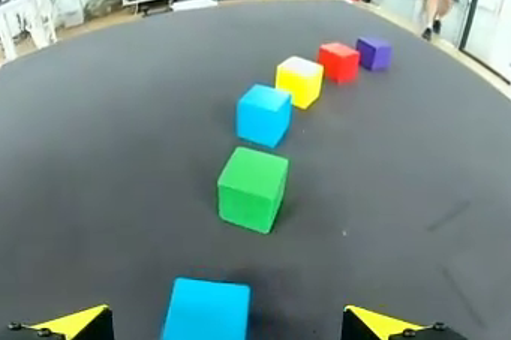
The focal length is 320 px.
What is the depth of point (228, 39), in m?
0.358
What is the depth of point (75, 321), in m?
0.085
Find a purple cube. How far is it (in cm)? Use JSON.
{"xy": [373, 50], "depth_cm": 29.5}
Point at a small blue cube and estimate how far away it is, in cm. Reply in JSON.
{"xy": [264, 110], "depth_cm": 20.2}
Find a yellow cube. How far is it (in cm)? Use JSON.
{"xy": [297, 75], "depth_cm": 23.8}
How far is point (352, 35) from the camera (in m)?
0.390
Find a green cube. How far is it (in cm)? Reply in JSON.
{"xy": [251, 184], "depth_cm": 15.4}
